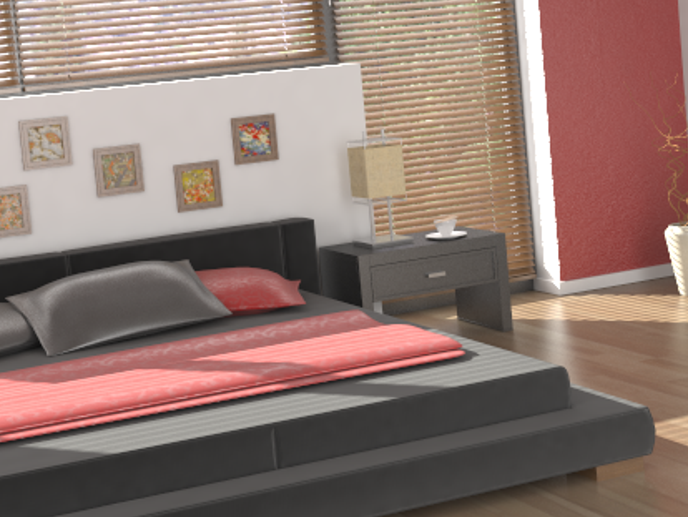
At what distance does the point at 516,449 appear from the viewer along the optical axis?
13.4 ft

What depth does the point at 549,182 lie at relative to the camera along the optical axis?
7.09m

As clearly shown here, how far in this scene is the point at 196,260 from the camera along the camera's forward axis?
604cm

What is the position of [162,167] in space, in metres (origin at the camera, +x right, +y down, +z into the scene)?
(-0.76, -0.38, 6.14)

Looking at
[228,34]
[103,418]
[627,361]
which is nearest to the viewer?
[103,418]

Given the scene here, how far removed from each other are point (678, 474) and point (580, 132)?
311 centimetres

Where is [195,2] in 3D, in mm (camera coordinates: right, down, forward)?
(-654, -1126, 6408)

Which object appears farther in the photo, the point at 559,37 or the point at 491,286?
the point at 559,37

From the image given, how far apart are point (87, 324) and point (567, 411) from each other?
1.81 meters

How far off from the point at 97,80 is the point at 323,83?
3.22 ft

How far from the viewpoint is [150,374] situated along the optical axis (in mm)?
4436

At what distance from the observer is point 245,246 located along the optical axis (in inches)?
241

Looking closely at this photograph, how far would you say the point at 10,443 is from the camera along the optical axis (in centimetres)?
397

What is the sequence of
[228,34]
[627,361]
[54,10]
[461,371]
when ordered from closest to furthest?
[461,371], [627,361], [54,10], [228,34]

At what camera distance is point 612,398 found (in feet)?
14.4

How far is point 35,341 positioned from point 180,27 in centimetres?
179

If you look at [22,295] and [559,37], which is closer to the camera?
[22,295]

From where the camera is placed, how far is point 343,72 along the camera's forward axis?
644cm

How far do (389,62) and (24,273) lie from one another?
207 cm

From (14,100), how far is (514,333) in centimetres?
231

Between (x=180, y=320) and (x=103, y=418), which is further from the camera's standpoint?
(x=180, y=320)

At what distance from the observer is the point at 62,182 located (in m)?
5.96

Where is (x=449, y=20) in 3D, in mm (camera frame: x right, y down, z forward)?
(504, -1137, 7024)
